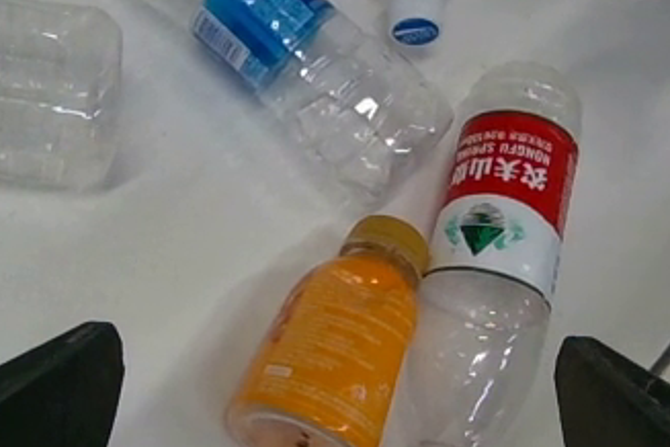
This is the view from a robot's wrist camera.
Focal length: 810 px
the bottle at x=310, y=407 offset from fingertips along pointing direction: 6.8 cm.
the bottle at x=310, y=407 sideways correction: 1.6 cm left.
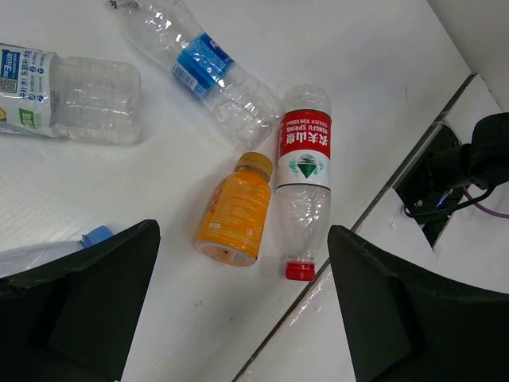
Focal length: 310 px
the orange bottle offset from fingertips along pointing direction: 7.3 cm.
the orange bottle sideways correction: 1.6 cm left.
